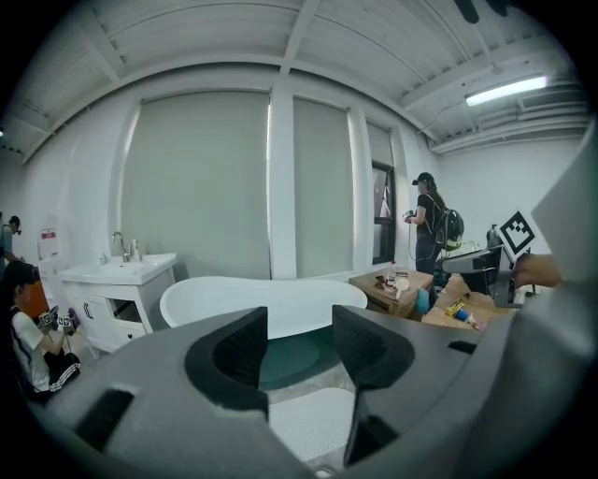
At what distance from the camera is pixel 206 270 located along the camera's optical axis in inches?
45.25

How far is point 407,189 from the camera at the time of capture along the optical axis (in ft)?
5.544

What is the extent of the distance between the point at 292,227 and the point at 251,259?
0.488 m

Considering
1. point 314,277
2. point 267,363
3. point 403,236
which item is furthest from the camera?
point 403,236

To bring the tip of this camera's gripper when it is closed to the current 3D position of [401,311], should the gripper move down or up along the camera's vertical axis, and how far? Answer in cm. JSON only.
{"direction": "down", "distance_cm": 41.7}

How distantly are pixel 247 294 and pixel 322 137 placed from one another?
5.851ft

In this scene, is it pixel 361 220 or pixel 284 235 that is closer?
pixel 284 235

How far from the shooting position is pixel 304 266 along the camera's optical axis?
1.475 metres

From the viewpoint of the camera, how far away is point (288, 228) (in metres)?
1.223

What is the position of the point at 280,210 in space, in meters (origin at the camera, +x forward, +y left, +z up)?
(1.191, 0.162, 0.254)

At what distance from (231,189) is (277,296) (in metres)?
1.025

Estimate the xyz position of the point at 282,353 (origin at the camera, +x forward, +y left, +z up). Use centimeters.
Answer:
(55.3, 7.9, -53.2)

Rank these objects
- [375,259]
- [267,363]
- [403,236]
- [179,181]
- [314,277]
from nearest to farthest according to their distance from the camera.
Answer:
[267,363], [179,181], [314,277], [403,236], [375,259]

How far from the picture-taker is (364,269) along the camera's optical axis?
1.535 metres

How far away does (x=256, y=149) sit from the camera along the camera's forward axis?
1.190 metres

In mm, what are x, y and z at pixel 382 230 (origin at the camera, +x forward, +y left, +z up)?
(2099, -1350, 145)

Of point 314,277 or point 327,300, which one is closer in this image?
point 327,300

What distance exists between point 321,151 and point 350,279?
136.9 cm

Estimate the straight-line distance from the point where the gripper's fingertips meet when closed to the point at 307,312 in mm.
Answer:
1187

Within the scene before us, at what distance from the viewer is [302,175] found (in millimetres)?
1370

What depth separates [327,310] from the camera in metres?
1.153

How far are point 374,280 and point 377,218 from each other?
3.761 feet

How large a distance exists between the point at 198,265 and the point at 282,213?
0.907m

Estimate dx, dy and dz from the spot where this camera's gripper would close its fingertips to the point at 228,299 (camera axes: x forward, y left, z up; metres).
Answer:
(0.855, 0.551, -0.408)

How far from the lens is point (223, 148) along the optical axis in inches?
42.96

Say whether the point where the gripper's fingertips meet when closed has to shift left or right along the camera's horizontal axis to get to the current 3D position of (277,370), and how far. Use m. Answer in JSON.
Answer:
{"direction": "left", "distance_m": 0.127}

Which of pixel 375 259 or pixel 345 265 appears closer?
pixel 345 265
